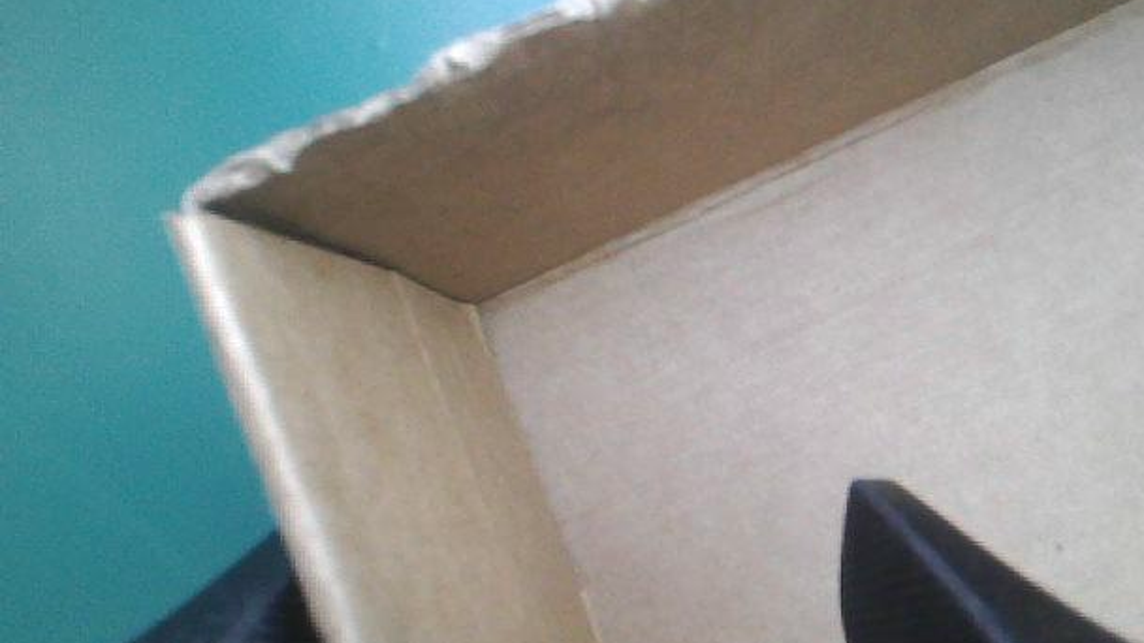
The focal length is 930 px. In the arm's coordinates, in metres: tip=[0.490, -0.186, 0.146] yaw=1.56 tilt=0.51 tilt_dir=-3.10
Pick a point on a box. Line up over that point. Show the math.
Box: at (821, 203)
Going straight down, the gripper lands at: (615, 512)
Gap right in the picture: about 0.045 m
Gap up in the picture: about 0.063 m
Picture right, in the arm's axes = (cos(yaw), sin(yaw)) = (cos(1.56), sin(1.56)) = (0.011, 1.000)
Picture up, in the arm's axes = (-sin(yaw), cos(yaw)) = (-1.000, 0.011)
Move = gap right * picture right + gap up * picture up = 0.045 * (0.011, 1.000) + 0.063 * (-1.000, 0.011) = (-0.063, 0.046) m
Goal = tip + move = (0.490, -0.186) + (-0.063, 0.046) = (0.427, -0.140) m
Distance to move = sqrt((-0.063)^2 + 0.046^2) = 0.078 m
Lined up before moving (within 0.02 m)? 0.078 >= 0.02, so no
